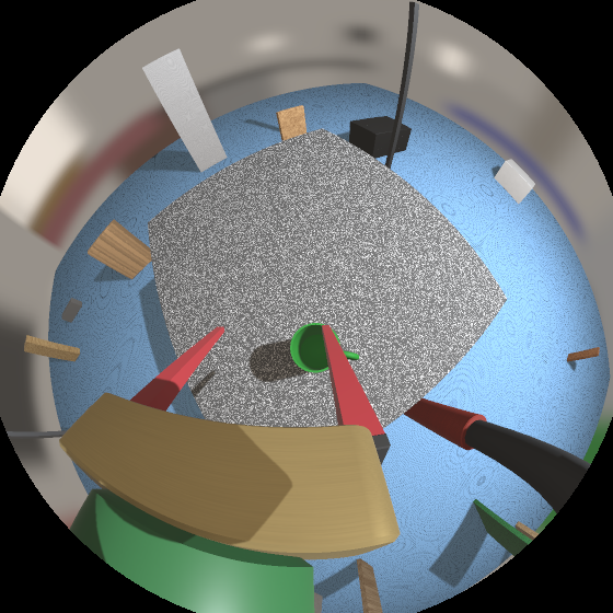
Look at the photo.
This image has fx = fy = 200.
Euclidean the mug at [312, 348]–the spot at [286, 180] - 20 inches
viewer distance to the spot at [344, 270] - 17 inches
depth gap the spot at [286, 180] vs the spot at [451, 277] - 5 inches
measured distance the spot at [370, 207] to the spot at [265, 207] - 11 inches
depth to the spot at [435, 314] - 15 inches
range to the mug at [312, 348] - 15 inches
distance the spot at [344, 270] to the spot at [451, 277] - 11 inches
